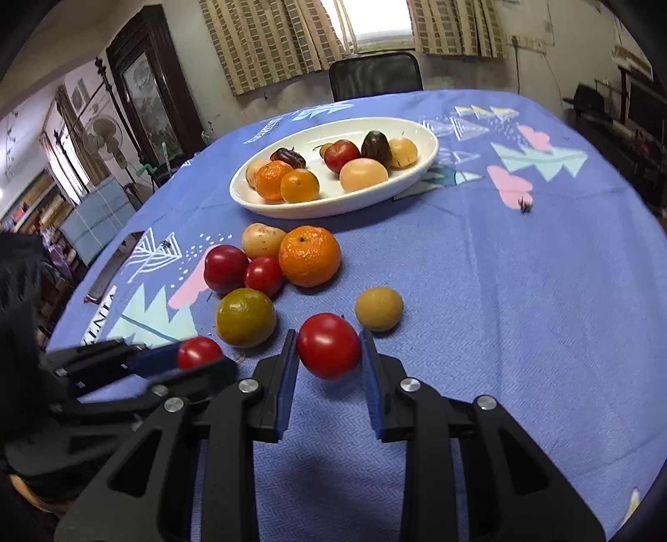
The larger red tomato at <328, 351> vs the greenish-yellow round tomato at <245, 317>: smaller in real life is the larger red tomato.
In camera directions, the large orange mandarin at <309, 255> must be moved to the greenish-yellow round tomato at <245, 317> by 3.7 cm to the left, 3.8 cm down and 2.4 cm back.
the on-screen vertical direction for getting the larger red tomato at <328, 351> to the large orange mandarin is up
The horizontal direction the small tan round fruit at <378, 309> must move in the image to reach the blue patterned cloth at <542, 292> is right.
